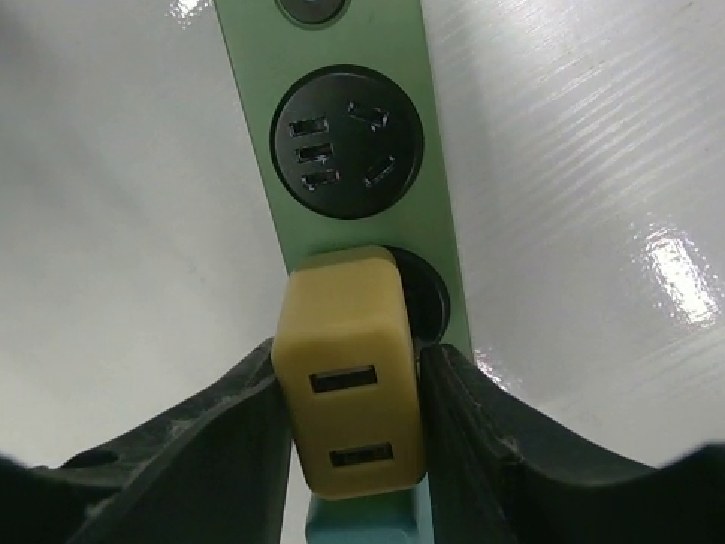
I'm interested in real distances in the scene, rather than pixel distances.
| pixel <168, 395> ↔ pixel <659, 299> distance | 6.7 inches. |
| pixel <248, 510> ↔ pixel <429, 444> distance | 1.8 inches. |
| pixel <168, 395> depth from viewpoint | 8.4 inches. |
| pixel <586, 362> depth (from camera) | 7.5 inches. |
